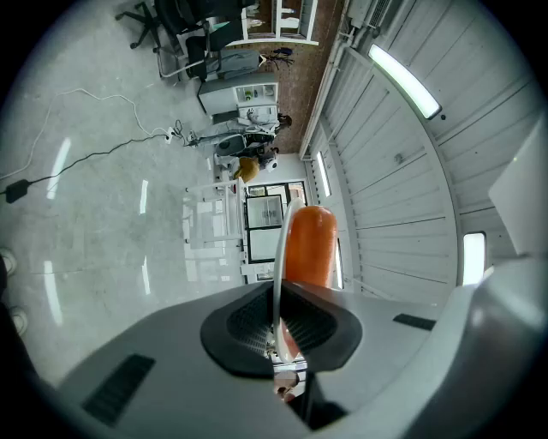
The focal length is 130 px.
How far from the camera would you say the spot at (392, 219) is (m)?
~1.505 m
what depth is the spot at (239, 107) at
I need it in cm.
~203.6 cm
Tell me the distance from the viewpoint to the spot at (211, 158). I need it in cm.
~240.0 cm
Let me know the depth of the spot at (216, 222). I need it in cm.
~230.3 cm
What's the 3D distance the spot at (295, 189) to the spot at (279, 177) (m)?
~0.754 m
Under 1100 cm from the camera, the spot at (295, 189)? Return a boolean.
true
